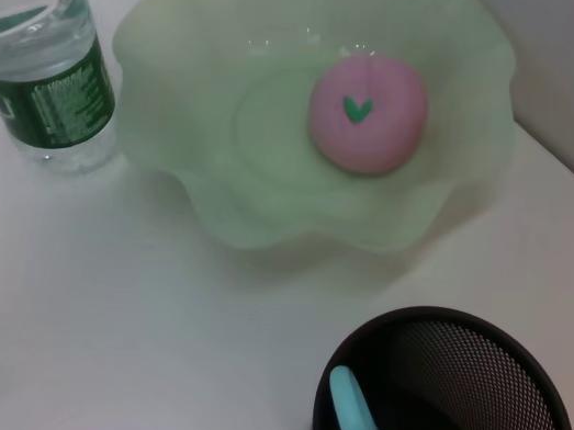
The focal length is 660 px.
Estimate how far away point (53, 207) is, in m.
0.363
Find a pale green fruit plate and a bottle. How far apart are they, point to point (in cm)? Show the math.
Pale green fruit plate: pixel (226, 48), depth ≈ 40.8 cm
Bottle: pixel (15, 2), depth ≈ 27.5 cm
Difference across the image ≈ 7.4 cm
Depth difference = 40.8 - 27.5 = 13.3 cm
Distance = √(difference across the image² + depth difference²) = √(7.4² + 13.3²) = 15.2 cm
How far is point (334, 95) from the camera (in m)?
0.360
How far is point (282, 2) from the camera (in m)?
0.415
